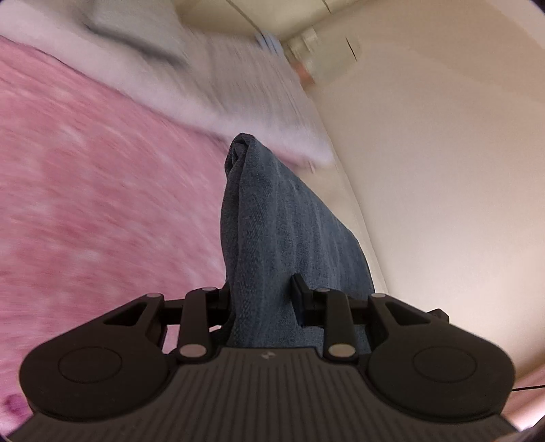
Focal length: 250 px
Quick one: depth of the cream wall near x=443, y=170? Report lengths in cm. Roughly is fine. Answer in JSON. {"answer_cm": 108}
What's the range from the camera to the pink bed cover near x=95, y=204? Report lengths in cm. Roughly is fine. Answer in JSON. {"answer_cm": 43}
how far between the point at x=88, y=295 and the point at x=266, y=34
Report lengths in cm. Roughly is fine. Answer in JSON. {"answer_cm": 202}
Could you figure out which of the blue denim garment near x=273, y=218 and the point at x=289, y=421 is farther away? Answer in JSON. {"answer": "blue denim garment near x=273, y=218"}
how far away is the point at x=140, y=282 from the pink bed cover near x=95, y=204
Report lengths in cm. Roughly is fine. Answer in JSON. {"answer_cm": 19}
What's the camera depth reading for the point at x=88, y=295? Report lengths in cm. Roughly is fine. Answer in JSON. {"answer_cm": 35}
